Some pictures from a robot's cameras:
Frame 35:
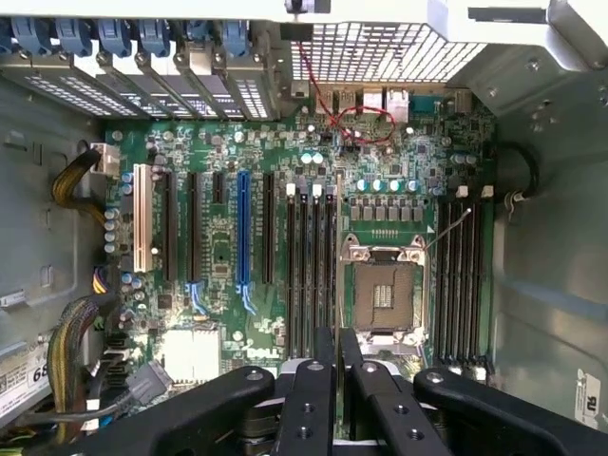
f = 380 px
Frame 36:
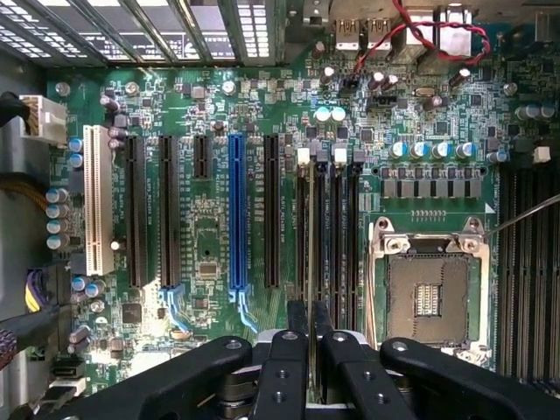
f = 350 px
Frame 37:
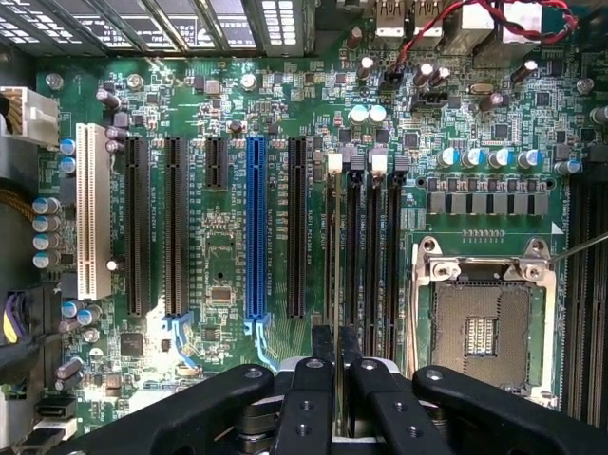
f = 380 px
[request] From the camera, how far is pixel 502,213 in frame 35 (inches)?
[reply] Roughly 11.9 inches.
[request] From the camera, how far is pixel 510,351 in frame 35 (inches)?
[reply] Roughly 11.4 inches.
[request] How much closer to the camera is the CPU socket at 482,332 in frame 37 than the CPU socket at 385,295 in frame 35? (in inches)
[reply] 4.7 inches.
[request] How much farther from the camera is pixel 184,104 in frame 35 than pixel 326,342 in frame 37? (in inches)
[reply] 5.1 inches.
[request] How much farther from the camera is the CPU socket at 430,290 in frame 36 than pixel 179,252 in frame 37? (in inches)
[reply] 1.1 inches.
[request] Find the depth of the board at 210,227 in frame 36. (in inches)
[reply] Roughly 8.2 inches.
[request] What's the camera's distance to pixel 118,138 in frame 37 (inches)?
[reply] Roughly 7.2 inches.
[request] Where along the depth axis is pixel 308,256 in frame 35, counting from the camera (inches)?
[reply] Roughly 12.1 inches.
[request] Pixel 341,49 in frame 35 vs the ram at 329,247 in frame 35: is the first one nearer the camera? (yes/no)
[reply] Yes.
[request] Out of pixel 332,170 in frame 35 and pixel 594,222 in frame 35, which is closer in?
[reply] Pixel 594,222 in frame 35.
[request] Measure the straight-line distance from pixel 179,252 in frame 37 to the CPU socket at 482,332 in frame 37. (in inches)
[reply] Roughly 6.3 inches.
